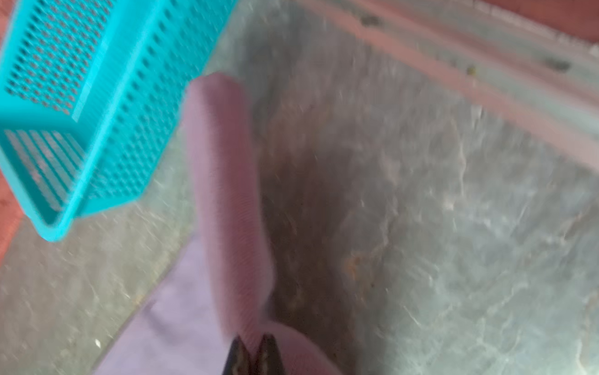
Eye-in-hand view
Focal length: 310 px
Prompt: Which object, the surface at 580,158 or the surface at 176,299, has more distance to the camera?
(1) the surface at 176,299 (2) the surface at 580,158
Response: 1

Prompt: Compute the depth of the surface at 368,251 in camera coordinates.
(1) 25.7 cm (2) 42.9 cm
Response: 1

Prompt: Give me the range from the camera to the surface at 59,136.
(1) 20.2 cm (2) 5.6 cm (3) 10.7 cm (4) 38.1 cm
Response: 4

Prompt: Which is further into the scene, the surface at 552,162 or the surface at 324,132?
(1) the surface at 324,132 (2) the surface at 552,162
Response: 1

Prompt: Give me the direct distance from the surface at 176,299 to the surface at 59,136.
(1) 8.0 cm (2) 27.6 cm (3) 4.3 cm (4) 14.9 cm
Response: 2

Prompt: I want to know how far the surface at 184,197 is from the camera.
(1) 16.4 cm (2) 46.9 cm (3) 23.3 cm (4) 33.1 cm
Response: 4

